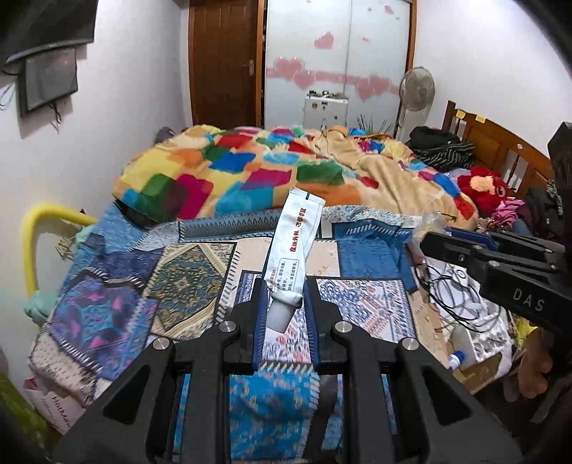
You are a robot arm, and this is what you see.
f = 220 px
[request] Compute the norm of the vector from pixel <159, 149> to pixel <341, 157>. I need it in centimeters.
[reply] 75.7 cm
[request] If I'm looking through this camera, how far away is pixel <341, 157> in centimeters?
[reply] 92.6 cm
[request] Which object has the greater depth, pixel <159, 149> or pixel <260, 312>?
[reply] pixel <159, 149>
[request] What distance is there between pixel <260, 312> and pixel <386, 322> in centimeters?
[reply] 32.7 cm
